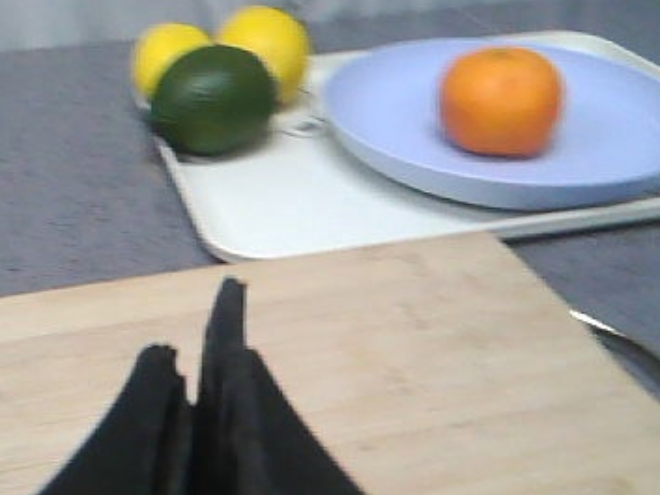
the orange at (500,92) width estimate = 69 mm.
